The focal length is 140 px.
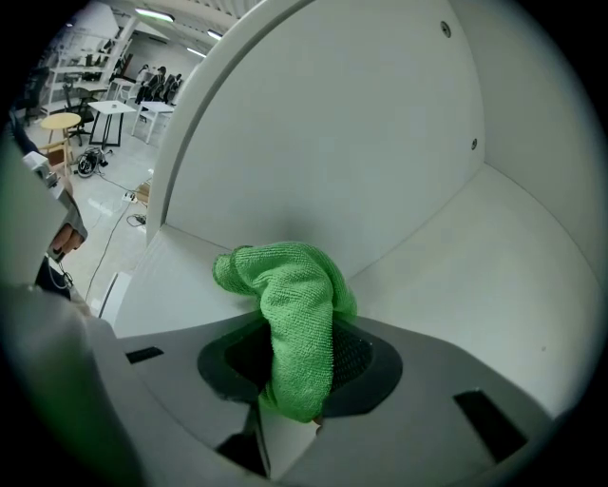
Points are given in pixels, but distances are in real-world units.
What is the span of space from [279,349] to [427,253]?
0.197 m

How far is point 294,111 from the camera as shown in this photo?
0.064m

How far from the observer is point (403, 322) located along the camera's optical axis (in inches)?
5.60

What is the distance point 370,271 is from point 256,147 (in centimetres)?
20.9

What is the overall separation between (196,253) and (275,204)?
0.076m

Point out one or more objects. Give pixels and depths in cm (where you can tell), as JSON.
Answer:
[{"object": "cloth", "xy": [290, 296], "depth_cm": 7.4}, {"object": "shelf board", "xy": [494, 277]}]

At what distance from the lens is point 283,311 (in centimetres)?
7.1

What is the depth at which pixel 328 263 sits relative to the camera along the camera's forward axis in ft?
0.312

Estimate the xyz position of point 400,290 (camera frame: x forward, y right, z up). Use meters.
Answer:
(0.162, 0.126, -0.066)

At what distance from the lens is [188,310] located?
78 mm

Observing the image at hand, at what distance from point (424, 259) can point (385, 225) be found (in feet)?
0.245

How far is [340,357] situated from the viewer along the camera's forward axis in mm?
66

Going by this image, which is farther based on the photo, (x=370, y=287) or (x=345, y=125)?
(x=370, y=287)

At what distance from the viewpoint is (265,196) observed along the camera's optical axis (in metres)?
0.097

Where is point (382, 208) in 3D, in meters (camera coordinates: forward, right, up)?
(0.132, 0.079, 0.031)

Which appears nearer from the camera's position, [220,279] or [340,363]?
[340,363]

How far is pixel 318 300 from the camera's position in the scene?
0.078 m

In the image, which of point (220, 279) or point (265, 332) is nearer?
point (265, 332)
